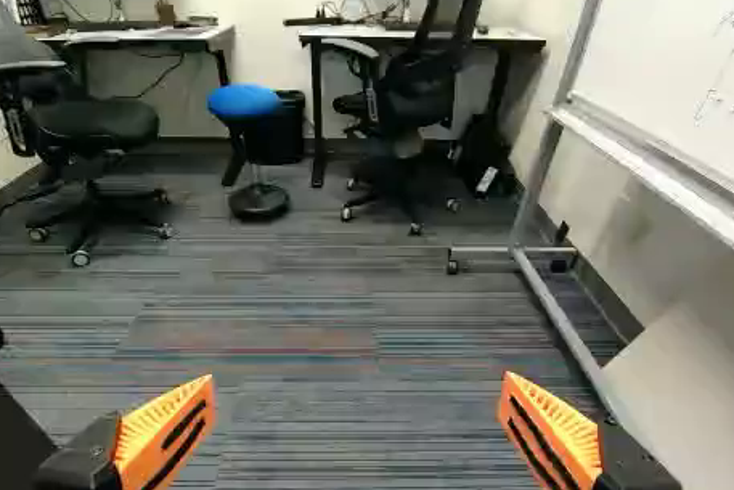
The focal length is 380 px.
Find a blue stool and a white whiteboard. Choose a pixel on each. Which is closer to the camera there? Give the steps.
Blue stool: pixel (246, 108), depth ≈ 160.0 cm
White whiteboard: pixel (717, 47), depth ≈ 71.8 cm
Depths: 71.8 < 160.0
Closer to the camera: white whiteboard
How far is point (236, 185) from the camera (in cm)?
230.8
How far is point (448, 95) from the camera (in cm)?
174.3
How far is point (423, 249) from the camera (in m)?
1.81
